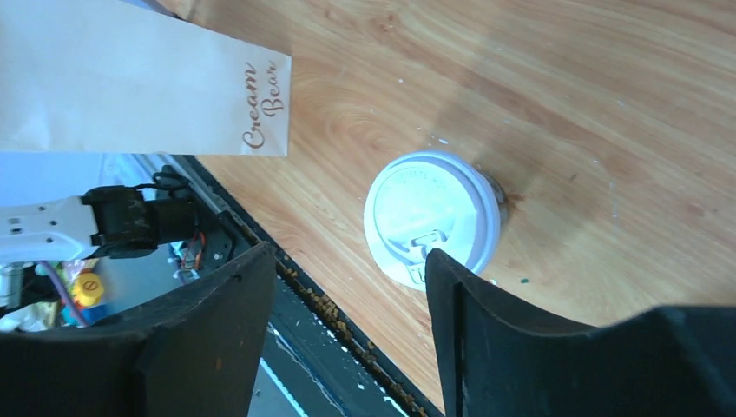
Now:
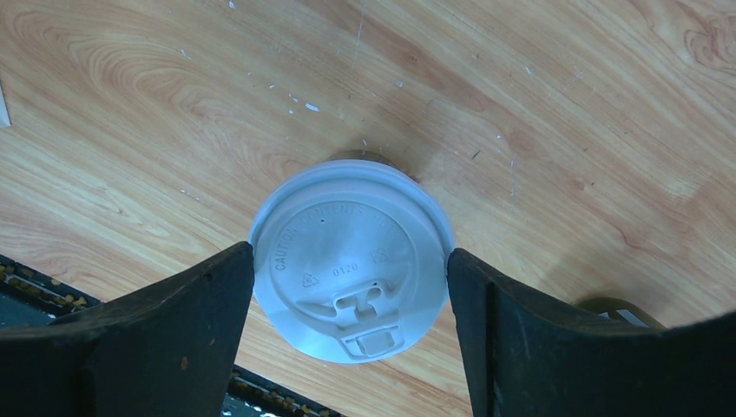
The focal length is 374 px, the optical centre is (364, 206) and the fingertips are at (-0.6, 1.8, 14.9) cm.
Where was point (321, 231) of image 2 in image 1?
[401, 188]
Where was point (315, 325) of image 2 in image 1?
[395, 255]
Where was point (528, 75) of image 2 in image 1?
[620, 107]
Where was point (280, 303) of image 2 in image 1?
[377, 237]
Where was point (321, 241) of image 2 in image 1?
[401, 194]
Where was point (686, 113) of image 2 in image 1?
out of view
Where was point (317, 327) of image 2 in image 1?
[396, 257]
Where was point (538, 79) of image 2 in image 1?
[632, 110]
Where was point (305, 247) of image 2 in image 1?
[394, 199]
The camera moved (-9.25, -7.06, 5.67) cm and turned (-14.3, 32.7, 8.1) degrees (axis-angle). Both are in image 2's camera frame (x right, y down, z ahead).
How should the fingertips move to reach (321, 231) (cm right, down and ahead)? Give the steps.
Match in image 1: (401, 188)
Lens distortion: small
With the camera's turn undone = (401, 188) rotated by (14.3, -32.7, -8.1) degrees = (157, 92)
Disparity in x = 157 - 321 = -164 px
Pixels from centre = 157 - 364 = -207 px
Depth = (focal length * move right - pixels from centre * move ahead) / disparity = (374 * (-9.25) - (-207) * 5.67) / (-164) = (-3459.5 - (-1173.69)) / (-164) = -2285.81 / (-164) = 13.9 cm
Right of the camera = (x - centre x) * depth / focal length = (321 - 364) * 13.9 / 374 = -1.6 cm
Down from the camera = (y - centre y) * depth / focal length = (231 - 206) * 13.9 / 374 = 0.9 cm
Offset = (right, down, depth) - fingertips = (-1.6, 0.9, 13.9) - (-0.6, 1.8, 14.9) = (-1.0, -0.9, -1.0) cm
Between the fingers? maybe
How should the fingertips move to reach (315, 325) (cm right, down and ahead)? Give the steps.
Match in image 1: (395, 255)
Lens distortion: small
With the camera's turn undone = (395, 255) rotated by (14.3, -32.7, -8.1) degrees = (166, 170)
Disparity in y = 170 - 325 = -155 px
Pixels from centre = 170 - 206 = -36 px
Depth = (focal length * move down - pixels from centre * move ahead) / disparity = (374 * (-7.06) - (-36) * 5.67) / (-155) = (-2640.44 - (-204.12)) / (-155) = -2436.32 / (-155) = 15.7 cm
Right of the camera = (x - centre x) * depth / focal length = (315 - 364) * 15.7 / 374 = -2.1 cm
Down from the camera = (y - centre y) * depth / focal length = (325 - 206) * 15.7 / 374 = 5.0 cm
Offset = (right, down, depth) - fingertips = (-2.1, 5.0, 15.7) - (-0.6, 1.8, 14.9) = (-1.5, 3.2, 0.8) cm
Between the fingers? no
